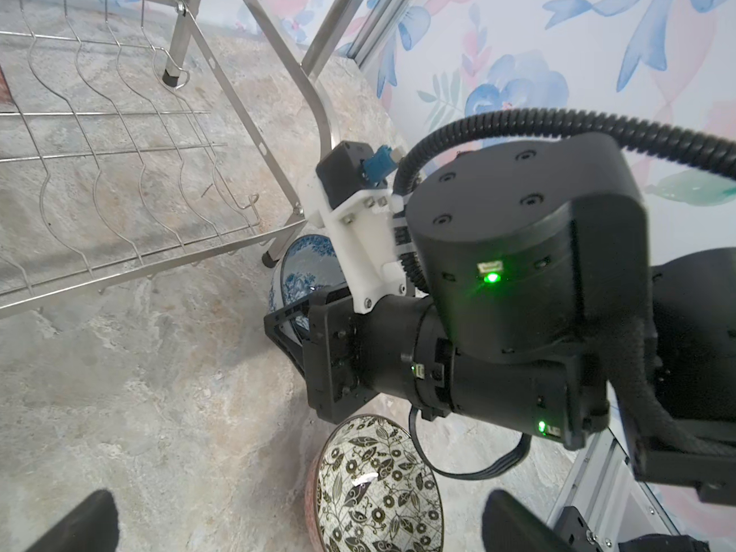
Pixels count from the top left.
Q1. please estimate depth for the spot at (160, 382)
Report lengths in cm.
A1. Approximately 26.2 cm.

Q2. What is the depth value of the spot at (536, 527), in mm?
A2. Approximately 84 mm.

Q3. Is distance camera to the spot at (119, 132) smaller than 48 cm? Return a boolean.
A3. True

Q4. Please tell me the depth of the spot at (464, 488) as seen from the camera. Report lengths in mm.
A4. Approximately 411 mm.

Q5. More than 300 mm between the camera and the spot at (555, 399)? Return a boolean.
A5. False

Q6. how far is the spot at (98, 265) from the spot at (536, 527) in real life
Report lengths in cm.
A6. Approximately 31.3 cm.

